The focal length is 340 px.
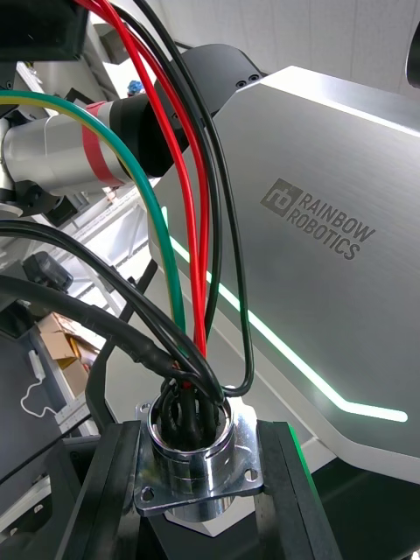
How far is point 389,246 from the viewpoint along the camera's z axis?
0.133m

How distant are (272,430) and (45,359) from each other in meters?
3.160

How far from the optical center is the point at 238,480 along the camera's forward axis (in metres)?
0.091

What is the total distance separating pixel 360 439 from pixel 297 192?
0.114 m

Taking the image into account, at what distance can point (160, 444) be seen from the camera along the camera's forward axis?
0.308ft

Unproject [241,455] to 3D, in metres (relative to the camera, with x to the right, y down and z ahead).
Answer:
(0.010, 0.051, 0.098)

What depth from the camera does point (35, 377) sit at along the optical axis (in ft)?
8.723

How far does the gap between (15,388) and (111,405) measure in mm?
2508

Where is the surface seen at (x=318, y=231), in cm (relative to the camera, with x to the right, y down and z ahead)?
(5.1, -2.2, 15.7)

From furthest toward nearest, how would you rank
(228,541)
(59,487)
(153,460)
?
(59,487) > (228,541) > (153,460)

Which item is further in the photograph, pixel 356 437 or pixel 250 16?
pixel 250 16

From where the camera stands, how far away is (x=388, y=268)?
0.131 m

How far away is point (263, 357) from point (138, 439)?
0.232 ft

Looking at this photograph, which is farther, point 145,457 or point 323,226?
point 323,226

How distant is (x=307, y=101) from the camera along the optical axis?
193mm

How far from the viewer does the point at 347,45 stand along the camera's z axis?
111.54 inches

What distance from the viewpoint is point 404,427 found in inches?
4.50

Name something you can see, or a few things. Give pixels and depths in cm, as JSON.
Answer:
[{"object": "socket", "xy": [194, 446], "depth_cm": 9.4}]
